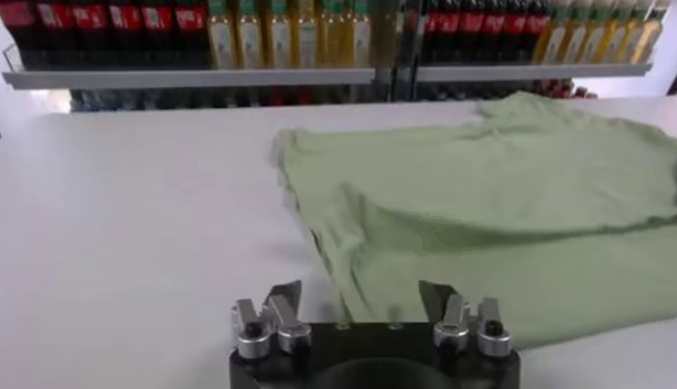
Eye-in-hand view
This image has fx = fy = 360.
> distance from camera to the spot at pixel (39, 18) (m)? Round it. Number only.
0.81
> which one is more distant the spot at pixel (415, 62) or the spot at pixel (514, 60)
spot at pixel (514, 60)
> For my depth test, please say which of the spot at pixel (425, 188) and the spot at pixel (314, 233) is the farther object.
spot at pixel (425, 188)
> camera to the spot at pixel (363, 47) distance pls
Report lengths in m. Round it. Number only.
0.98
